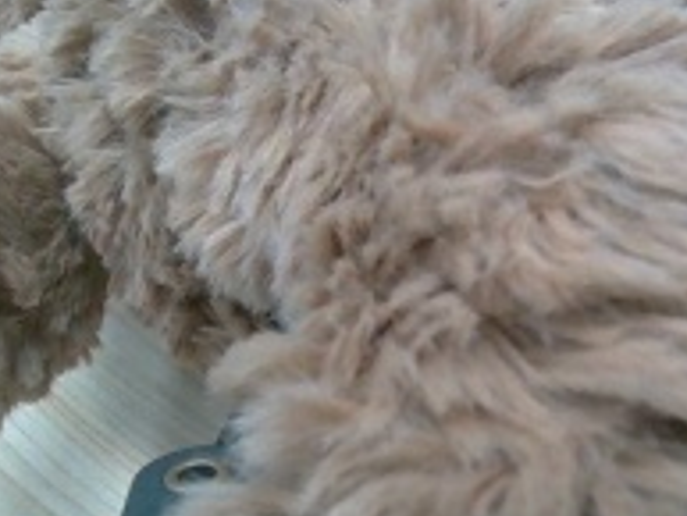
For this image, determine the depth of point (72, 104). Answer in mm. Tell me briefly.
Estimated at 116 mm.
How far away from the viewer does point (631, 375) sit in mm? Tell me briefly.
That's 58 mm.
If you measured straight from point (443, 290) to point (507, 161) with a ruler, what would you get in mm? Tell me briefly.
Looks like 14 mm.
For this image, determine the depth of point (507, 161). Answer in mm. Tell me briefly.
The depth is 72 mm.
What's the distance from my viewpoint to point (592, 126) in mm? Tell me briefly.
The camera is 71 mm from point (592, 126).
